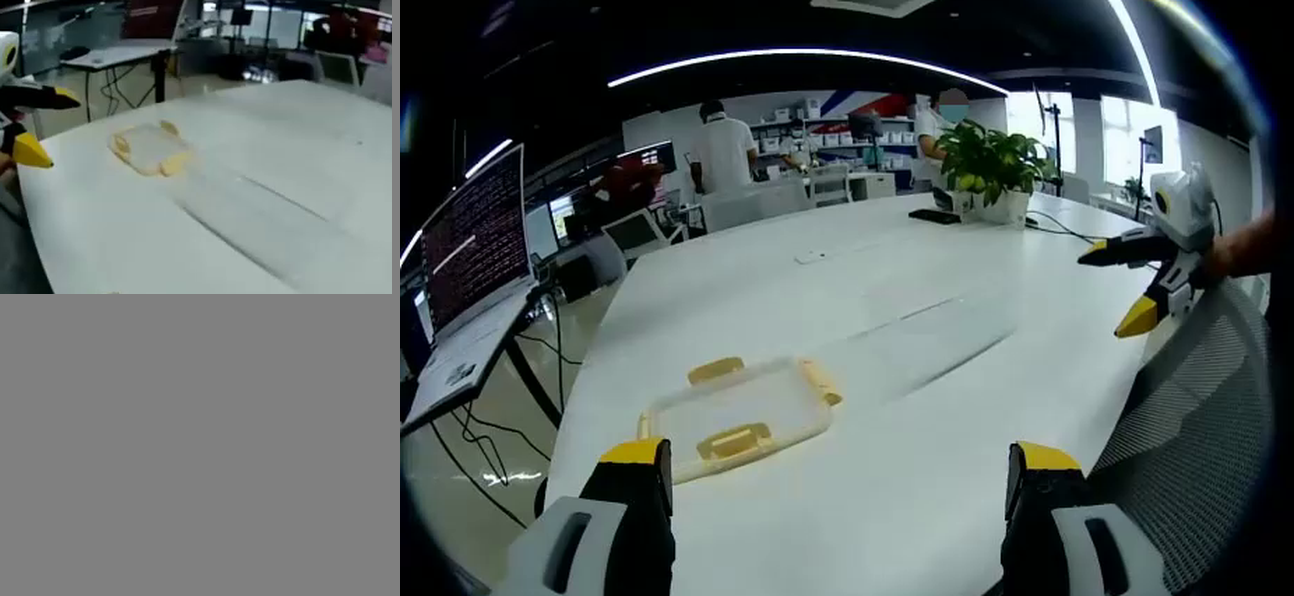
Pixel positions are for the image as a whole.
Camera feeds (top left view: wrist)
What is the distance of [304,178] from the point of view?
14.35 inches

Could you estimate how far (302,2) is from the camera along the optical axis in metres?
4.07

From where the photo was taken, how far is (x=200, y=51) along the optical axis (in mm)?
4898

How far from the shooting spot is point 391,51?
2603 millimetres

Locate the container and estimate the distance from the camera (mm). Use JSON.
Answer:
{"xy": [147, 149], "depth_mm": 454}

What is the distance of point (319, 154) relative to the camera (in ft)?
1.43

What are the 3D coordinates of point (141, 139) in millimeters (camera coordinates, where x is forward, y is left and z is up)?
(496, 103, 16)

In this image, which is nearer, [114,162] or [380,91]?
[114,162]

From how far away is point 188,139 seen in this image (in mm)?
495

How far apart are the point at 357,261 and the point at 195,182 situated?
230mm

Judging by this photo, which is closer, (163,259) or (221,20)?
(163,259)

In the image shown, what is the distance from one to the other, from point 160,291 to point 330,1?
16.907 feet

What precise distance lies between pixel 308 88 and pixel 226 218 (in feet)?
2.89

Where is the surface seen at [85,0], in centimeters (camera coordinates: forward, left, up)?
(452.7, 245.7, 306.5)

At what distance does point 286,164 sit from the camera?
1.321 ft

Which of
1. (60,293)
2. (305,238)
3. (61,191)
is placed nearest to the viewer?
(60,293)

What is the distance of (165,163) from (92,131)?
24.7 centimetres

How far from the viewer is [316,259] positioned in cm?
22.3
